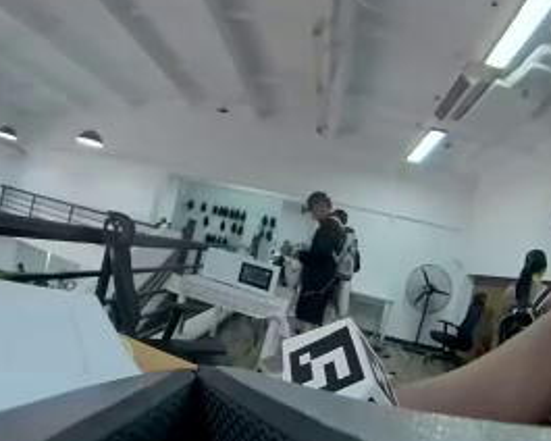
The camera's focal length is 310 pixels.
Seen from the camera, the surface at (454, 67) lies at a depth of 3.37 meters.
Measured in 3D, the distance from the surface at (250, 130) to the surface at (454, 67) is 3.36 meters.
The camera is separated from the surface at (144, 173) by 5.29 meters.
